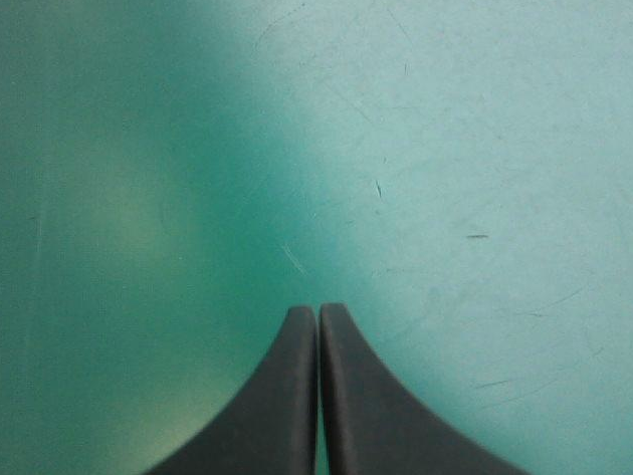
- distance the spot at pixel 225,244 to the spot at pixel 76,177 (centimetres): 9.7
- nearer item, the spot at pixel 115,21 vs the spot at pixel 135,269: spot at pixel 135,269
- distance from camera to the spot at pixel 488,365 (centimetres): 21.3
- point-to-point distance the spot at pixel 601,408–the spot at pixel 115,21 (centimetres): 32.2
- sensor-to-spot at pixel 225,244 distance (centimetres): 24.6
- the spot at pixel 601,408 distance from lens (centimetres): 20.2
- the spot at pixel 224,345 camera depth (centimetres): 23.2
